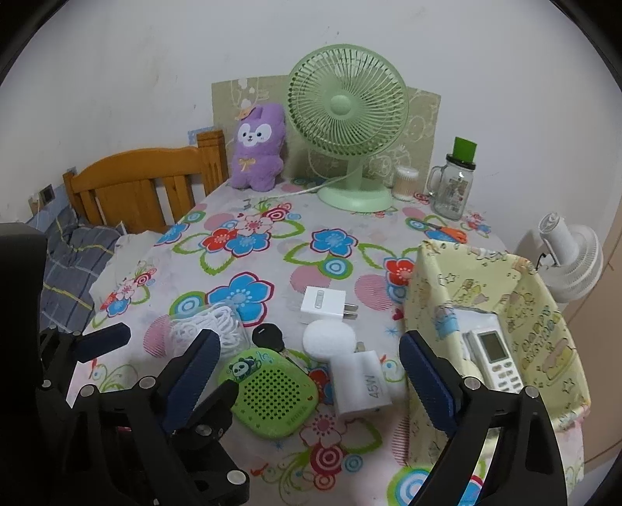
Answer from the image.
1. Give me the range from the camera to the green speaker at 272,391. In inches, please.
About 7.5 inches
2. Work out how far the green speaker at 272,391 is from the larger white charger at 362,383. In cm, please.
About 7.8 centimetres
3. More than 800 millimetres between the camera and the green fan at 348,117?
Nope
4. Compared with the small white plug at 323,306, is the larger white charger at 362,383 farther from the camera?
Nope
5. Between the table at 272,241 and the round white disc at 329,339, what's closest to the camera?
The round white disc
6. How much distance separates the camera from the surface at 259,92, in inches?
About 18.9 inches
